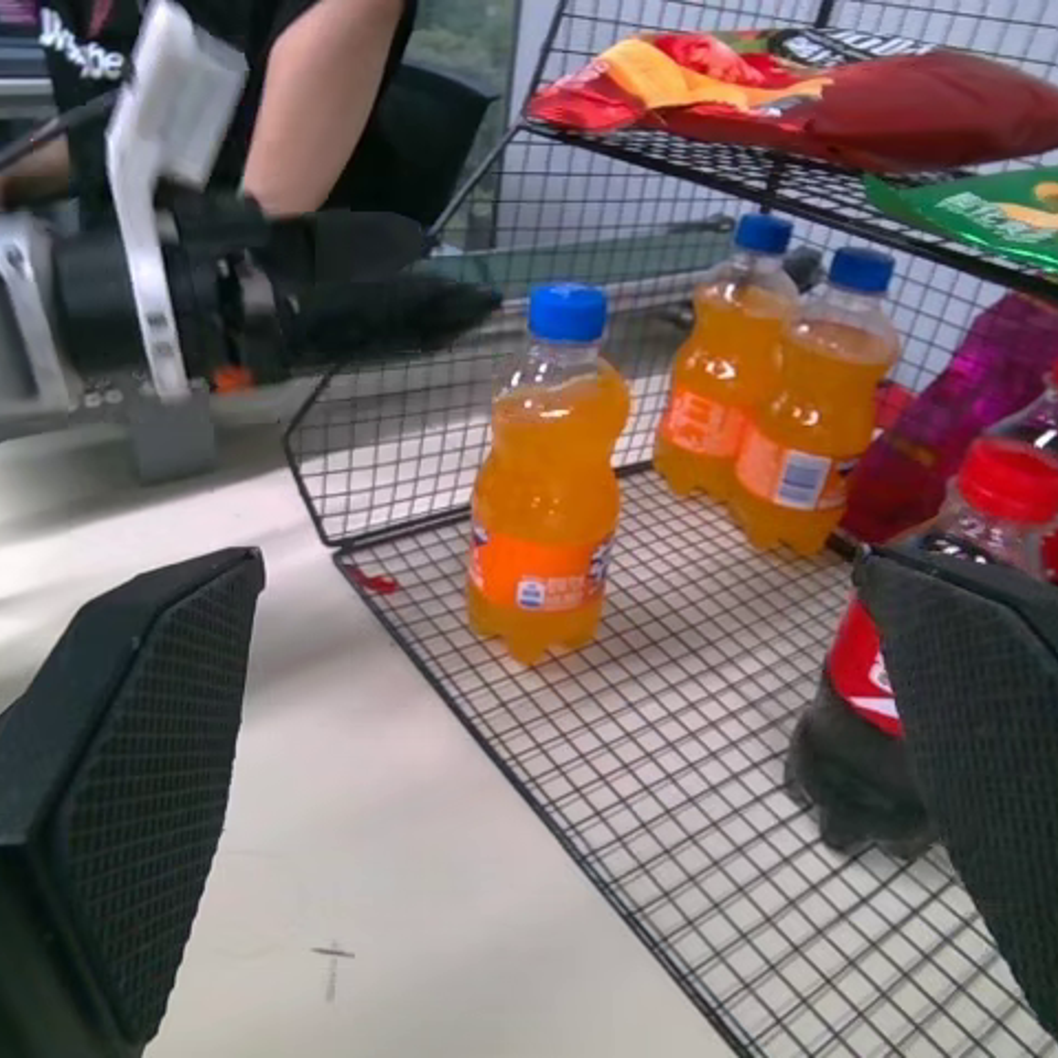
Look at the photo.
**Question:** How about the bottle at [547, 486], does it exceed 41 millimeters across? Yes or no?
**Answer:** yes

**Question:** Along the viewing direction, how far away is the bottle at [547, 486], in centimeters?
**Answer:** 35 centimeters

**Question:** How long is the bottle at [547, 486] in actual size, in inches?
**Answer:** 6 inches

